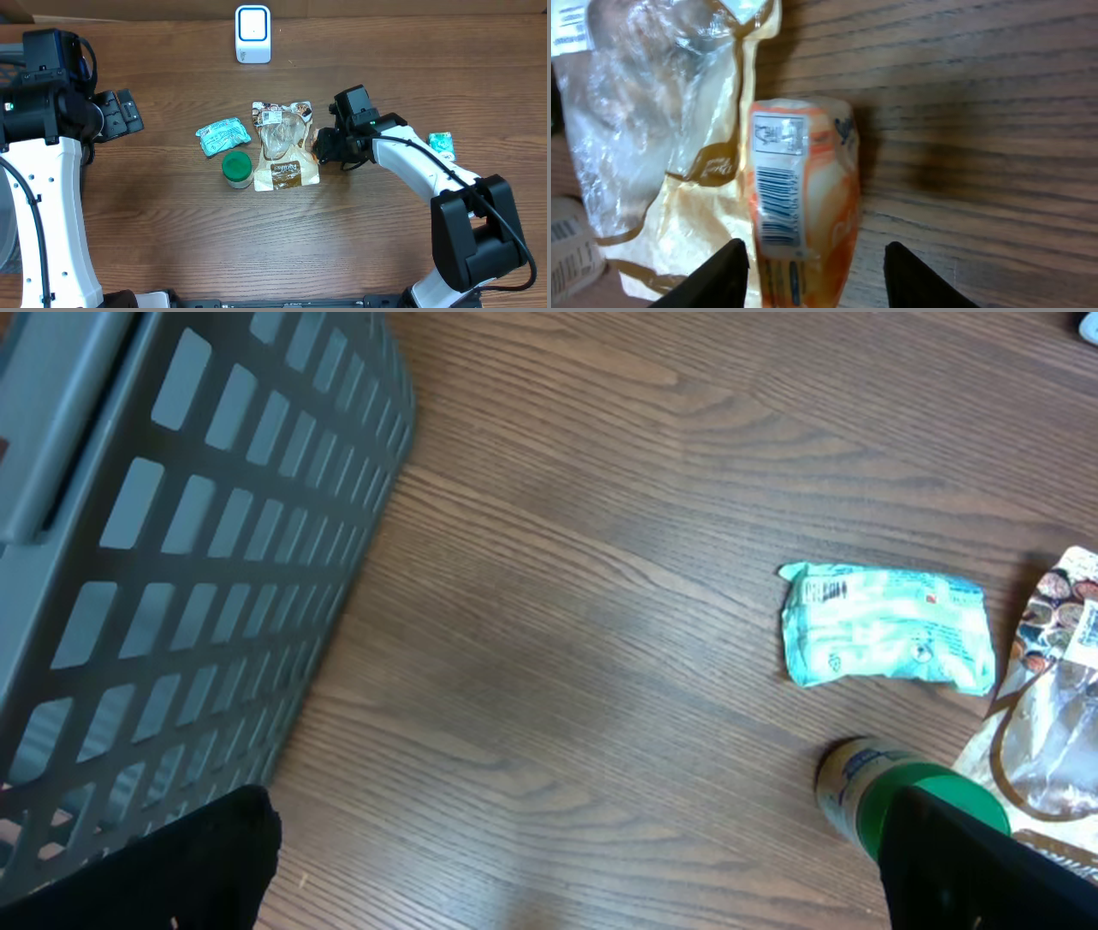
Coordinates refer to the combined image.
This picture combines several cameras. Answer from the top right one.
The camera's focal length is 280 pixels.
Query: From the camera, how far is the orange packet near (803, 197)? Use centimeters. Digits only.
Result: 8.1
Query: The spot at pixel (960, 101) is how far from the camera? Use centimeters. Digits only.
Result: 10.9
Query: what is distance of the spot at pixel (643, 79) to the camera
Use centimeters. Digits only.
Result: 11.8
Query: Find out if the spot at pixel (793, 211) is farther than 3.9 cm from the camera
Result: yes
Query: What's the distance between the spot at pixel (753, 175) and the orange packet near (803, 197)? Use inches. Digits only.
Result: 0.7
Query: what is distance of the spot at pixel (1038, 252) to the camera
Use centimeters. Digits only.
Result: 11.0
